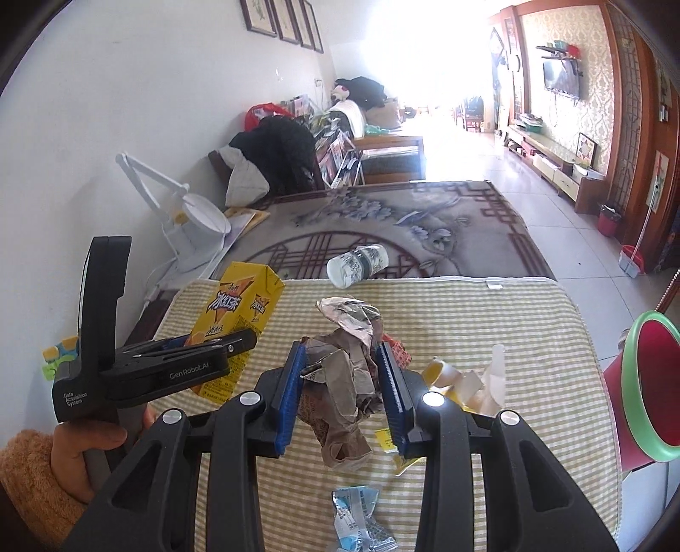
Question: Output the position of the toppled paper cup relative to the camera: x, y, z in cm, axes x right, y down, z forward.
Answer: (2.6, -3.2, 40.6)

Question: In cm, what is the displacement from the camera's optical center to the yellow wrapper? Use the axes x right, y down, z forward.
Answer: (9.4, 7.6, 18.2)

Question: Write the position of the crumpled paper wad relative to the camera as x, y, z, in cm, using the axes x right, y down, z forward.
Answer: (0.2, 3.8, 11.0)

Question: Please provide the camera-relative position of the white desk lamp as an (x, y, z) triple in cm, using the convention x right, y down, z forward.
Answer: (-37.4, -14.3, 57.0)

